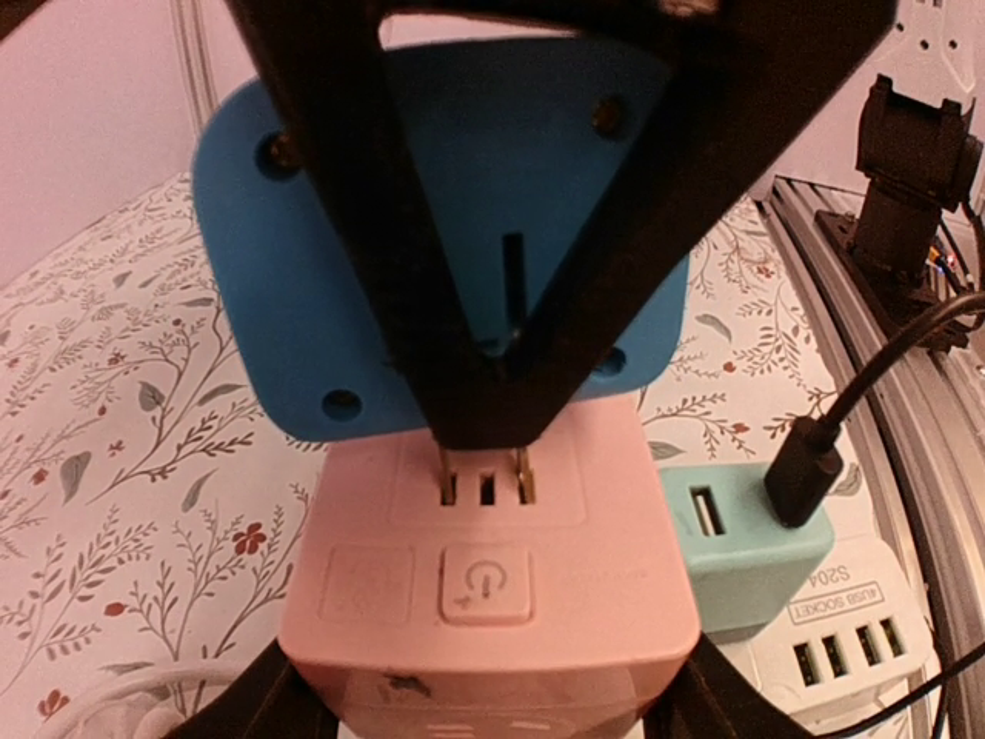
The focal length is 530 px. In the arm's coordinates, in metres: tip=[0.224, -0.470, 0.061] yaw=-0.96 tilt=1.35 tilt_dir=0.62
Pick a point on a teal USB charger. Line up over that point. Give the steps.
Teal USB charger: pixel (750, 562)
Where the gripper would land: (489, 633)
Gap right in the image ≈ 0.048 m
Gap up in the image ≈ 0.002 m
Image right, in the arm's axes = (cos(yaw), sin(yaw)) = (cos(-0.96), sin(-0.96)) = (0.574, -0.819)
Image up, in the arm's axes = (-sin(yaw), cos(yaw)) = (0.819, 0.574)
Move = gap right × image right + gap up × image up = 0.048 × (0.574, -0.819) + 0.002 × (0.819, 0.574) = (0.029, -0.038) m
Goal = tip + move = (0.224, -0.470) + (0.029, -0.038) = (0.253, -0.508) m
Length of the move = √(0.029² + (-0.038)²) = 0.048 m
Already lined up (within 0.02 m)? 0.048 ≥ 0.02, so no
